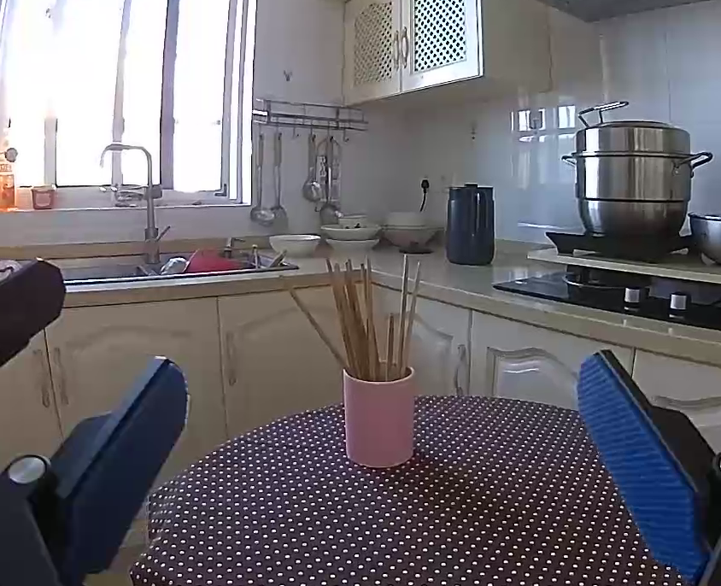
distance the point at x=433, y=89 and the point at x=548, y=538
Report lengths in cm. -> ~145 centimeters
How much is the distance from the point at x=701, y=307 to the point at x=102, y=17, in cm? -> ~197 centimeters
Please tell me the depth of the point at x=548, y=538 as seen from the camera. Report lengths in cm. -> ~44 centimeters
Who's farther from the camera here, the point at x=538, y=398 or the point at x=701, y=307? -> the point at x=538, y=398
